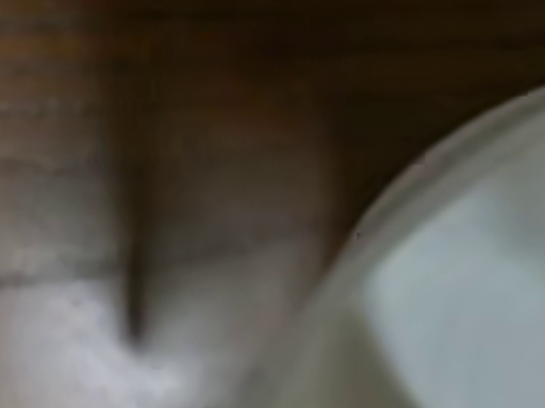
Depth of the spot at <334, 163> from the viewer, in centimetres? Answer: 10.6 cm
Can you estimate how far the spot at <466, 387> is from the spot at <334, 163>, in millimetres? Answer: 45 mm
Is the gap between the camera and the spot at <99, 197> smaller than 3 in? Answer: nope
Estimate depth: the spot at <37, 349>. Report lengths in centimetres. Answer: 11.8 cm
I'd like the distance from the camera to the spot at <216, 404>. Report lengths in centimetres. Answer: 12.1 cm
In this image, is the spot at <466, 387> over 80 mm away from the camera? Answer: yep
